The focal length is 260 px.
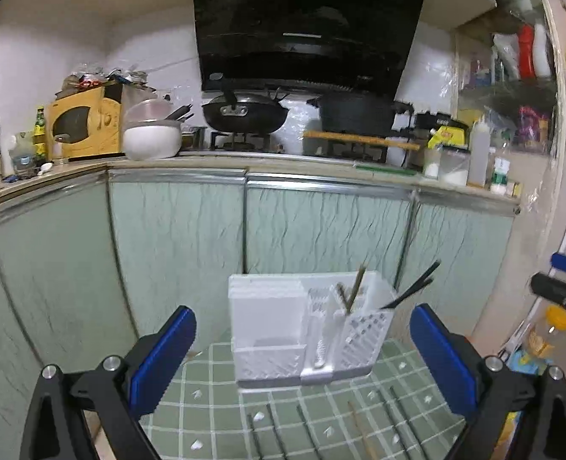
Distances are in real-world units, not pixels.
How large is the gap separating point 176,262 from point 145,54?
3.833 feet

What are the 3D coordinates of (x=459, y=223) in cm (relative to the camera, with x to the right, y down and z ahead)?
(51.4, -2.3, 63.9)

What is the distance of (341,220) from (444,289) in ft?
1.39

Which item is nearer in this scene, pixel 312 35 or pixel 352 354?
pixel 352 354

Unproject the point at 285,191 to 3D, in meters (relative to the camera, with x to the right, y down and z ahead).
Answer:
(0.007, -0.098, 0.657)

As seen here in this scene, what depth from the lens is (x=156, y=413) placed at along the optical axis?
292 mm

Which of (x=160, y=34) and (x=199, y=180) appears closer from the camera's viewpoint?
(x=199, y=180)

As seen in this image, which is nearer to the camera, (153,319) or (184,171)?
(184,171)

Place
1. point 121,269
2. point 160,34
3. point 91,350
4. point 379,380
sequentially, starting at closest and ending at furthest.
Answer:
1. point 379,380
2. point 91,350
3. point 121,269
4. point 160,34

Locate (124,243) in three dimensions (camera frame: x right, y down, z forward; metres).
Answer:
(-0.511, 0.041, 0.728)

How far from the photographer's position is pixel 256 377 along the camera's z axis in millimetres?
354

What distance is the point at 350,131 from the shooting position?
2.672 feet

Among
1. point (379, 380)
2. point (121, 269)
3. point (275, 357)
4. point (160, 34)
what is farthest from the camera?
point (160, 34)

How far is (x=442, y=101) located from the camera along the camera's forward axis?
3.363ft

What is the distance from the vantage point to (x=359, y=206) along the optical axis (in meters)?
0.66

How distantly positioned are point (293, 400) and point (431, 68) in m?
1.46

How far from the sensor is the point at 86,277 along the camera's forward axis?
590 millimetres

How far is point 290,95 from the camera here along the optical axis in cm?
109.7

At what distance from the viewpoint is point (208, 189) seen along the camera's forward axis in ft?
2.18

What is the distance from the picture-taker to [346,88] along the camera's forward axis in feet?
3.33

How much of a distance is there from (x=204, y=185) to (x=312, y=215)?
296 millimetres

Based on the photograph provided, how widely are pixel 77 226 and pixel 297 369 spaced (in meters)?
0.66

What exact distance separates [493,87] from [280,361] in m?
1.25
